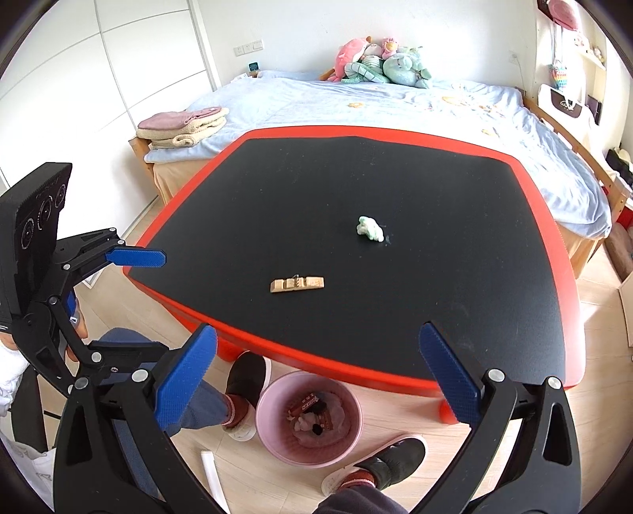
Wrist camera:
whether pixel 208,286 is farther from the viewer than pixel 470,349
yes
Who is nearer to the camera, pixel 289,456 or pixel 342,378?
pixel 342,378
Looking at this photo, what's the depth of pixel 357,135? (Unit: inches) Leave out the unit.
19.3
